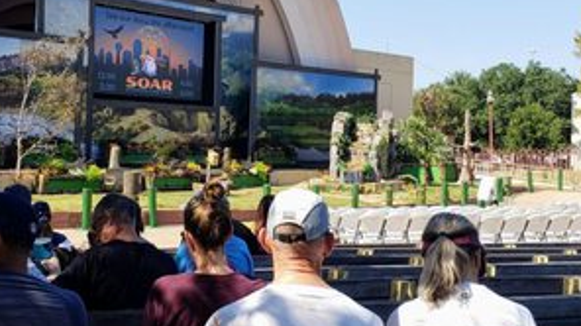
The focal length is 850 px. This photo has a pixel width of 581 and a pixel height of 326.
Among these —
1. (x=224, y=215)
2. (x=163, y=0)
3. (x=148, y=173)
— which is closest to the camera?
(x=224, y=215)

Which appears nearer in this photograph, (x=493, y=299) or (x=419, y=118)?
(x=493, y=299)

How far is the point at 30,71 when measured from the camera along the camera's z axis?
29652mm

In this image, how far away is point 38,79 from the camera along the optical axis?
2991cm

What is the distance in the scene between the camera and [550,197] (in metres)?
32.6

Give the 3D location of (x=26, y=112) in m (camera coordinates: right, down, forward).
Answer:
(-9.30, -1.76, 29.54)

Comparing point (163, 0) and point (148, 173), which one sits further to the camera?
point (163, 0)

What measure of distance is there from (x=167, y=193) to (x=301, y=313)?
26.2m

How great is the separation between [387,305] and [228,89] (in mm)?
34578

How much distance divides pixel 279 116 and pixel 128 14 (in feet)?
31.2

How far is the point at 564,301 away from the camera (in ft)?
14.9

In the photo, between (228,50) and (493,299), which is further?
(228,50)

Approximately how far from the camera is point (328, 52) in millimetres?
43619

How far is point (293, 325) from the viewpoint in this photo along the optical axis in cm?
251

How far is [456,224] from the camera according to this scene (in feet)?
11.6

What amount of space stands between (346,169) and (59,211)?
641 inches

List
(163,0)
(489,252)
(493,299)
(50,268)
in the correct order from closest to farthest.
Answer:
1. (493,299)
2. (50,268)
3. (489,252)
4. (163,0)

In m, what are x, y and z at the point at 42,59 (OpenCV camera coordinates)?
(-8.89, -3.68, 29.94)

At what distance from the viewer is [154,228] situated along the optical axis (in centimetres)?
1948

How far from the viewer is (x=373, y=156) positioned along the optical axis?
34807 millimetres

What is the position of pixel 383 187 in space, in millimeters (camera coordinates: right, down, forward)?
(3413, 887, 31740)

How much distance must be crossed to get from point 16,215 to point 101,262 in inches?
45.3

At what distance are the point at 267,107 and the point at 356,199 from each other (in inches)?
663
